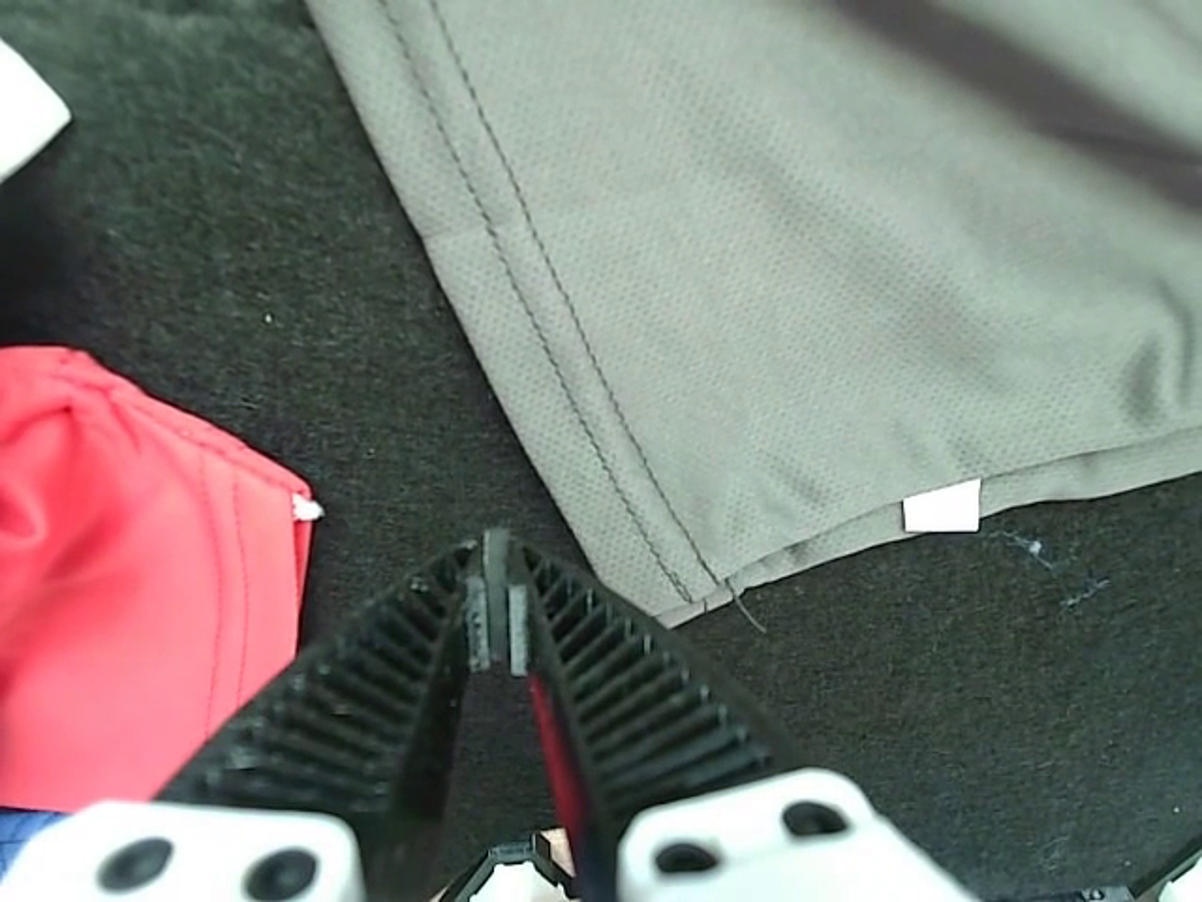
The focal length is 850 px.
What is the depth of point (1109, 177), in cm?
14.4
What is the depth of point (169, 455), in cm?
15.2
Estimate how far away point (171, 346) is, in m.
0.15
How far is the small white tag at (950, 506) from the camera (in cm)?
17.7
